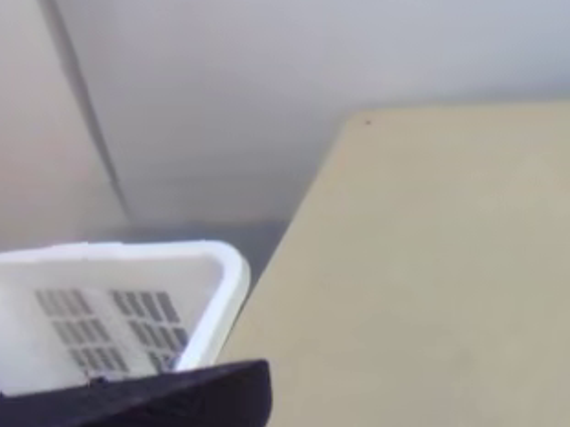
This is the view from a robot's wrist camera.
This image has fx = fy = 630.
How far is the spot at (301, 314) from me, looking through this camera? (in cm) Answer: 44.1 cm.
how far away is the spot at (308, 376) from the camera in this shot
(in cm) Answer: 39.3 cm.
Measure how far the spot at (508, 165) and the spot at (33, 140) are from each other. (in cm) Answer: 70.9 cm.
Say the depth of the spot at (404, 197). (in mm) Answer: 518 mm.
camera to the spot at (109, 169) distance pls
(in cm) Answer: 88.8 cm.
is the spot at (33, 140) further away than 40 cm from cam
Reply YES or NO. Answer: YES.
